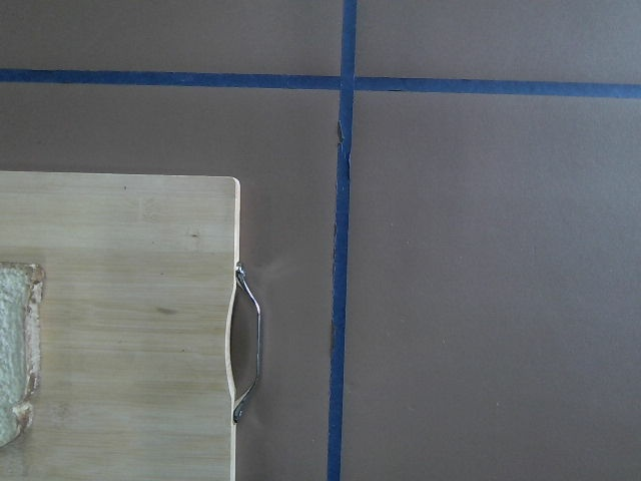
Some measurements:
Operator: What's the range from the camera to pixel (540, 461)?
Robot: 35 cm
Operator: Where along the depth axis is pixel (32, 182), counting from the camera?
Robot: 34 cm
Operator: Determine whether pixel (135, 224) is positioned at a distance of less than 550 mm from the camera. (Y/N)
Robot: Y
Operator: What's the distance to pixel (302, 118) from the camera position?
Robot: 35 cm
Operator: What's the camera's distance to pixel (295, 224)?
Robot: 35 cm
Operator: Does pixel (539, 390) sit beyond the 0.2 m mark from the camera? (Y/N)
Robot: Y
